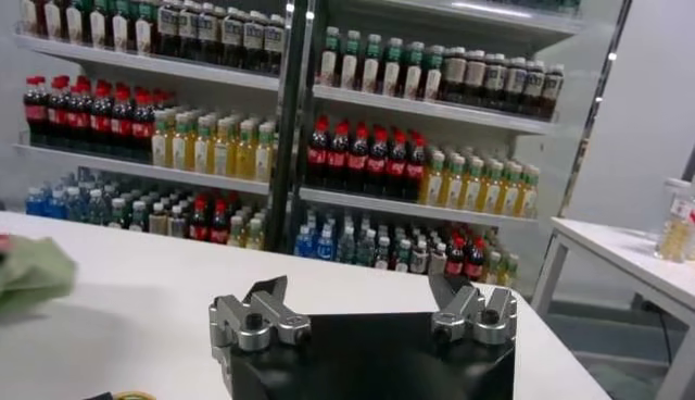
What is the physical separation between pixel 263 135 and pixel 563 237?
1.042m

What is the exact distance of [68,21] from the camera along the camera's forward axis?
46.58 inches

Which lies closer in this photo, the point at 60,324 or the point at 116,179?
the point at 60,324

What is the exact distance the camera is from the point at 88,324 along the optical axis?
0.363 metres

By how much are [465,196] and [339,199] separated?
0.459 meters

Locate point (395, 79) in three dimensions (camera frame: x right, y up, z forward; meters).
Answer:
(0.154, 0.431, 1.247)

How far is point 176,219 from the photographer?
130.4cm

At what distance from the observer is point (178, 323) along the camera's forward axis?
1.267 feet

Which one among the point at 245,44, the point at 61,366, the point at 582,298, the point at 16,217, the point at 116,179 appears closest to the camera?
the point at 61,366

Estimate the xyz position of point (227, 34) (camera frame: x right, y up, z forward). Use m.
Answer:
(-0.418, 0.574, 1.208)

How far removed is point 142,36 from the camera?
3.927ft

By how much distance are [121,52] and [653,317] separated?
2982 mm

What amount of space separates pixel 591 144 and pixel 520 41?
0.785m

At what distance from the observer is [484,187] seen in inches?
51.34

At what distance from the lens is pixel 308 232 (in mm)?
1343

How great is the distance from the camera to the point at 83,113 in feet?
4.040

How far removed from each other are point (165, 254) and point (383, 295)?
0.321 m

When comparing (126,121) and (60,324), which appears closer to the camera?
(60,324)

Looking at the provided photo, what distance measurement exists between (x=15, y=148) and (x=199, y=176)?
64.5cm

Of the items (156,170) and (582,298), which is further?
(582,298)

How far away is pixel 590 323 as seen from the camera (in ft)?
6.848

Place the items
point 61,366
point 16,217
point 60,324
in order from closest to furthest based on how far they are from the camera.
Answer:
1. point 61,366
2. point 60,324
3. point 16,217

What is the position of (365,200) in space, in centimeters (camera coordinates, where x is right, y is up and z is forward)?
(5.0, 1.4, 127.9)
